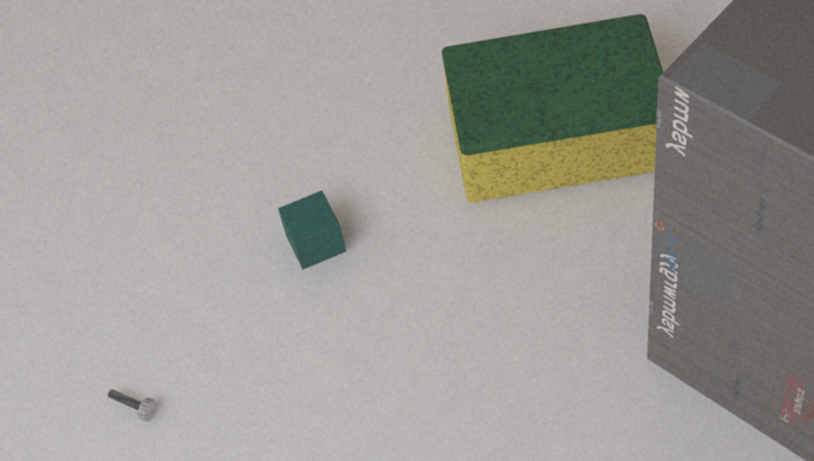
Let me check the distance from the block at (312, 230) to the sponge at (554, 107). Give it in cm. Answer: 11.6 centimeters
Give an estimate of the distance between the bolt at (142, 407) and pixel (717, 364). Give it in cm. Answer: 23.2 centimeters
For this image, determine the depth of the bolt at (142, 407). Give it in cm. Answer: 62.4 centimeters
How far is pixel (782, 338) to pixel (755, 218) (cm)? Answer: 6.1 centimeters
